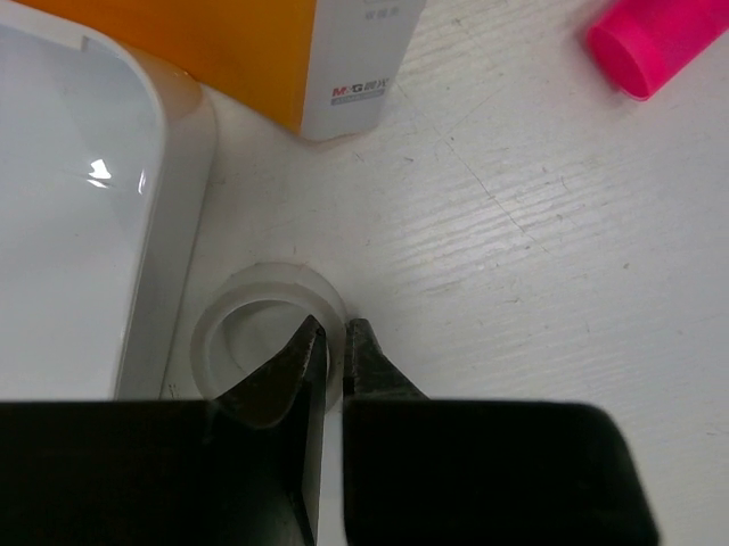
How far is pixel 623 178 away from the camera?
5.51 inches

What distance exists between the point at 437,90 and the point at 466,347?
3.38 inches

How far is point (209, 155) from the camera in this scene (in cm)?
12.8

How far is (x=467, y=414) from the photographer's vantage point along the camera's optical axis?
0.109ft

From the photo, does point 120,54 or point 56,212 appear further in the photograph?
point 56,212

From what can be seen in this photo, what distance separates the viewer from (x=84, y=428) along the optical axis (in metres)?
0.033

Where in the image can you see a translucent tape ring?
[245,324]

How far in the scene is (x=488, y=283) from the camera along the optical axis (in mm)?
151

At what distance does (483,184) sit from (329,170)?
0.158ft

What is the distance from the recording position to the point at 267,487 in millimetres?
62

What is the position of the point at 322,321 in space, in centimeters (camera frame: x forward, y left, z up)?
(14.5, 1.1, -1.4)

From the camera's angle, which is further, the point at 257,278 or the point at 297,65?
the point at 257,278

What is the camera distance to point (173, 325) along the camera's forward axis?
148 mm

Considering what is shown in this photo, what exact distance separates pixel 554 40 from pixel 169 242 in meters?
0.122

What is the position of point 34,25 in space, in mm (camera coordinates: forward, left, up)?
(84, 61, 48)

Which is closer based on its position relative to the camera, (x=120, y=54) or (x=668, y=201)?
(x=120, y=54)

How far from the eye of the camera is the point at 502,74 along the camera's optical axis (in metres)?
0.130

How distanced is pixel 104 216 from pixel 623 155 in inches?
6.39
